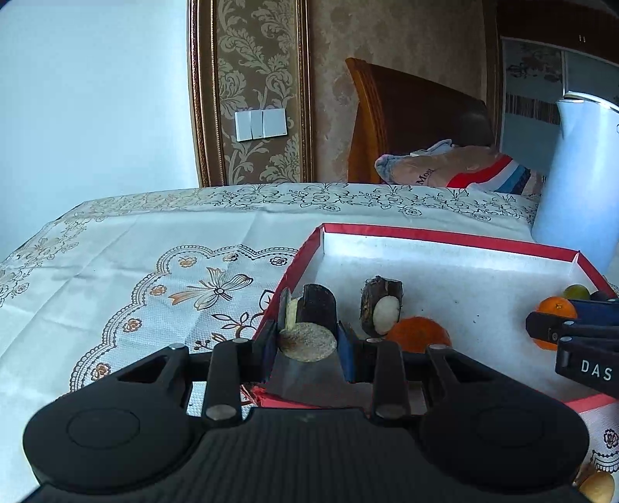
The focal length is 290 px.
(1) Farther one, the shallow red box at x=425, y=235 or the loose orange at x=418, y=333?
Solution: shallow red box
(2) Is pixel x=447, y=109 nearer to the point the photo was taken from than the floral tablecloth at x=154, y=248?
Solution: No.
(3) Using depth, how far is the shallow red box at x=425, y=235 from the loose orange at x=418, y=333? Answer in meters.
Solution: 0.141
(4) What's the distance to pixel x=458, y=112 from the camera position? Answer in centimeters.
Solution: 151.1
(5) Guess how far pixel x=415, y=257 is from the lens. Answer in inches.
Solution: 10.9
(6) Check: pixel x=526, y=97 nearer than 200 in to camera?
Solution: Yes.
